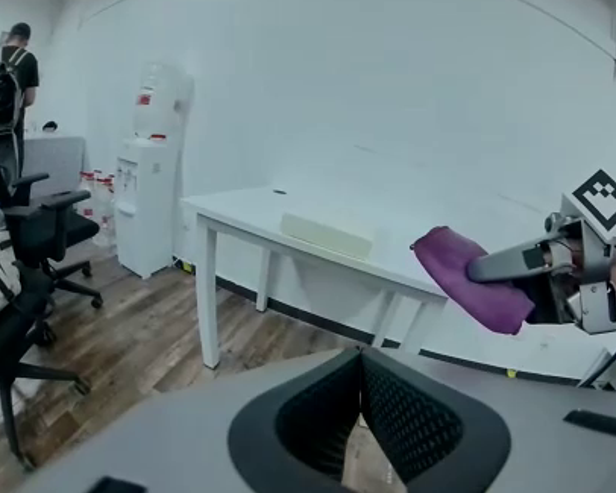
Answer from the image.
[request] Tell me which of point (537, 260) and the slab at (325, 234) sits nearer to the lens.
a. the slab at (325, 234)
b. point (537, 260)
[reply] b.
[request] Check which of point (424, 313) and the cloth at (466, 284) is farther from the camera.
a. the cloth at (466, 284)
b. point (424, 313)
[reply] b.
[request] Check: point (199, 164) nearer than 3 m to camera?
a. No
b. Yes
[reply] b.
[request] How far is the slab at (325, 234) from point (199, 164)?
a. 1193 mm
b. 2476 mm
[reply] a.
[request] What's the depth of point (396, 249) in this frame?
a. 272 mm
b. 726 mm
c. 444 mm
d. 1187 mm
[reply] b.
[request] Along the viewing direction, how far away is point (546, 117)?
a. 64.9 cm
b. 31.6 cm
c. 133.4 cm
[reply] a.
